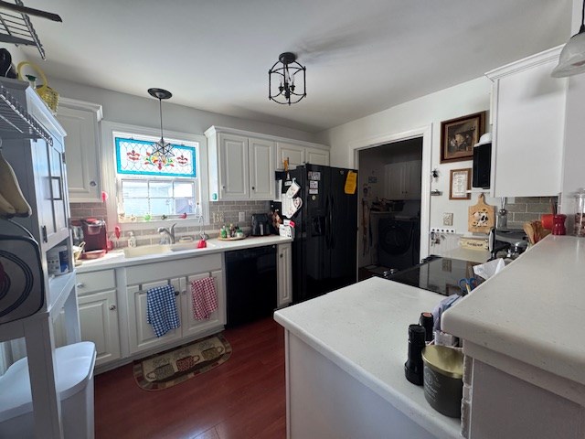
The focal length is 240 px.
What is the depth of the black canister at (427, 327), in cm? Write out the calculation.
Edge pixels: (427, 312), (427, 342)
Actual size parallel to the image plane ≈ 8.2 cm
Size in the image = 342 - 312 = 30 px
Distance from the camera = focal length * actual size / size in the image = 240 * 8.2 / 30 = 65.6 cm
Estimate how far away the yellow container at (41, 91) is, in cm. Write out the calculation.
Edge pixels: (18, 63), (58, 105)
Actual size parallel to the image plane ≈ 30.6 cm
Size in the image = sqrt((58 - 18)^2 + (105 - 63)^2) = 58 px
Distance from the camera = focal length * actual size / size in the image = 240 * 30.6 / 58 = 126.6 cm
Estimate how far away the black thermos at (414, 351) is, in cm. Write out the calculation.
Edge pixels: (417, 324), (413, 384)
Actual size parallel to the image plane ≈ 14.4 cm
Size in the image = sqrt((417 - 413)^2 + (384 - 324)^2) = 60 px
Distance from the camera = focal length * actual size / size in the image = 240 * 14.4 / 60 = 57.6 cm
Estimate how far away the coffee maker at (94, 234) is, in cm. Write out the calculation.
Edge pixels: (94, 218), (94, 251)
Actual size parallel to the image plane ≈ 27.9 cm
Size in the image = 251 - 218 = 33 px
Distance from the camera = focal length * actual size / size in the image = 240 * 27.9 / 33 = 202.9 cm
